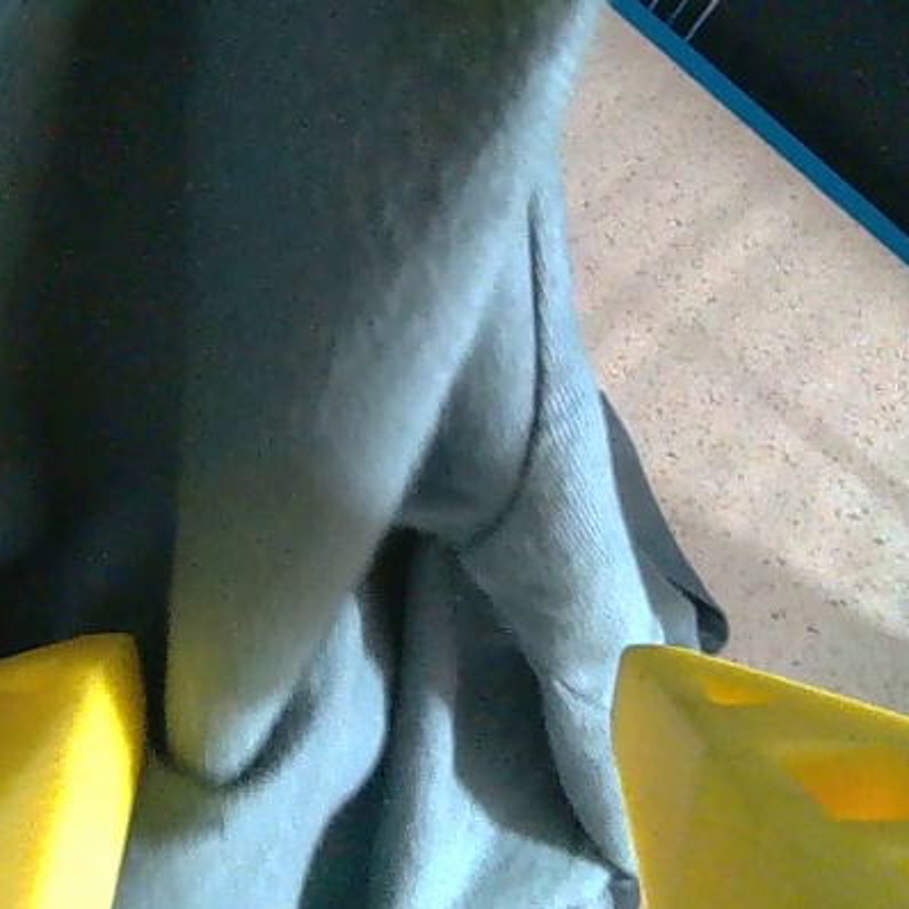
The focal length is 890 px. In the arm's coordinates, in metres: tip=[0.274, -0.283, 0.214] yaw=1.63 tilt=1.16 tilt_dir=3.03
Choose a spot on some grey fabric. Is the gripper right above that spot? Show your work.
Grey fabric: at (87, 28)
Going straight down, the gripper lands at: (119, 901)
Offset right in the image ≈ -0.041 m
Offset up in the image ≈ 0.032 m
Image right, in the arm's axes = (cos(yaw), sin(yaw)) = (cos(1.63), sin(1.63)) = (-0.059, 0.998)
Image up, in the arm's axes = (-sin(yaw), cos(yaw)) = (-0.998, -0.059)
Move = offset right * image right + offset up * image up = -0.041 * (-0.059, 0.998) + 0.032 * (-0.998, -0.059) = (-0.030, -0.043) m
New position = tip + move = (0.274, -0.283) + (-0.030, -0.043) = (0.244, -0.326) m
Distance to move = sqrt((-0.030)^2 + (-0.043)^2) = 0.052 m
Lined up (within 0.02 m)? 0.052 >= 0.02, so no
